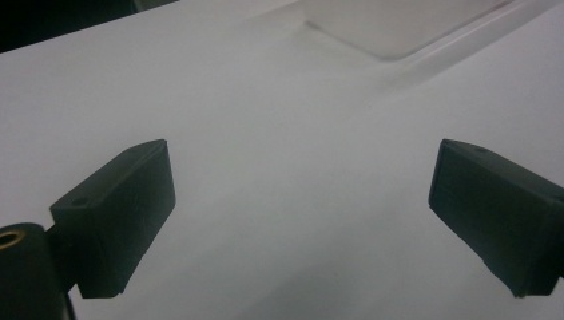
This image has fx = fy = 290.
Tell me the distance from the viewpoint to the surface at 495,55. In centimetres, please.
24.3 centimeters
What's the distance to the surface at 96,36 from the camera position, in centimetres?
33.7 centimeters
With the surface at 406,289 as zero, what's the depth of the surface at 356,16, in centimetres?
12.7 centimeters
Tell me the depth offset from the surface at 231,237 to the surface at 445,97. In centimetres, please.
6.5 centimeters
Please determine how far apart the surface at 495,55 and the surface at 435,85 are. In centimetres, please.
7.3 centimeters
distance from the surface at 445,97 to the surface at 356,16, in centimetres?
10.3 centimeters
